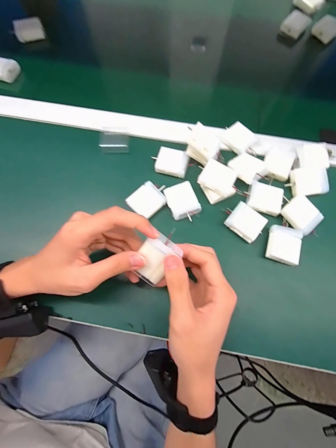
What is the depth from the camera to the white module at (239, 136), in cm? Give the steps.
Edges: (227, 128), (248, 148)
Real size parallel to the image plane ≈ 4.8 cm
Size in the image = √((248 − 227)² + (148 − 128)²) = 29 px
Focal length ≈ 230 px
Depth = focal length × real size / size in the image = 230 × 4.8 / 29 = 38.1 cm
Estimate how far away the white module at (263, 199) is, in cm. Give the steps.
Edges: (249, 194), (282, 204)
Real size parallel to the image plane ≈ 5.2 cm
Size in the image = √((282 − 249)² + (204 − 194)²) = 34 px
Depth = focal length × real size / size in the image = 230 × 5.2 / 34 = 35.2 cm
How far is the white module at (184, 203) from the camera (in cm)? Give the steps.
Edges: (176, 184), (188, 216)
Real size parallel to the image plane ≈ 5.1 cm
Size in the image = √((188 − 176)² + (216 − 184)²) = 34 px
Depth = focal length × real size / size in the image = 230 × 5.1 / 34 = 34.5 cm
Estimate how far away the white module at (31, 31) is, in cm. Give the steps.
Edges: (13, 32), (43, 27)
Real size parallel to the image plane ≈ 6.0 cm
Size in the image = √((43 − 13)² + (32 − 27)²) = 30 px
Depth = focal length × real size / size in the image = 230 × 6.0 / 30 = 46.0 cm
